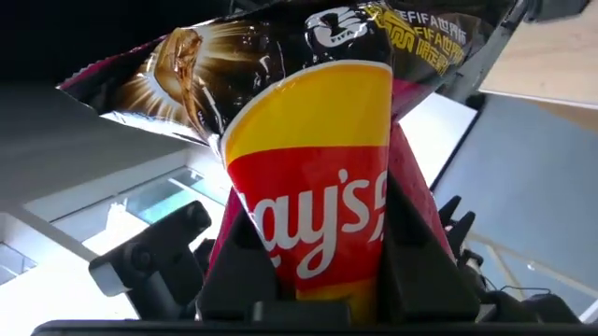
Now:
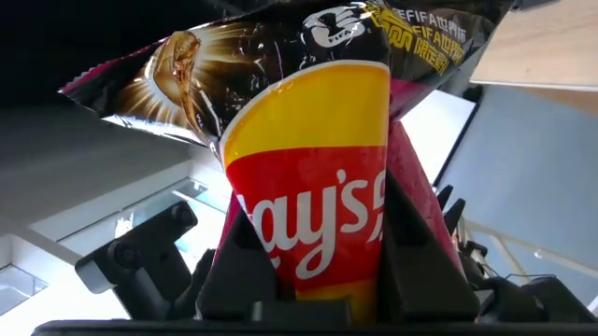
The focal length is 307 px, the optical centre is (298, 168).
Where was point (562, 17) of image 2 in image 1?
[580, 33]
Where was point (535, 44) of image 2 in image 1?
[550, 58]
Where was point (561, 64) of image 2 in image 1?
[576, 81]
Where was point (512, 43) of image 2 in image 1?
[524, 55]
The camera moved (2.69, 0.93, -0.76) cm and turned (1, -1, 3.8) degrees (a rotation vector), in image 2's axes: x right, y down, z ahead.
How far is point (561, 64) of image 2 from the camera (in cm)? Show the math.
In image 1: (576, 81)
Lens distortion: small
With the camera's turn undone = (576, 81) rotated by (-1, 1, -3.8) degrees = (578, 67)
Parallax in x = 578 - 561 = 17 px
Pixels from centre = 578 - 298 = 280 px
Depth = (focal length * move right - pixels from centre * move ahead) / parallax = (307 * 2.69 - 280 * (-0.76)) / 17 = (825.83 - (-212.8)) / 17 = 1038.63 / 17 = 61.1 cm
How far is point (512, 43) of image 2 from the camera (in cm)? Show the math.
In image 1: (524, 55)
Lens distortion: small
With the camera's turn undone = (524, 55) rotated by (-1, 1, -3.8) degrees = (523, 45)
Parallax in x = 523 - 512 = 11 px
Pixels from centre = 523 - 298 = 225 px
Depth = (focal length * move right - pixels from centre * move ahead) / parallax = (307 * 2.69 - 225 * (-0.76)) / 11 = (825.83 - (-171)) / 11 = 996.83 / 11 = 90.6 cm
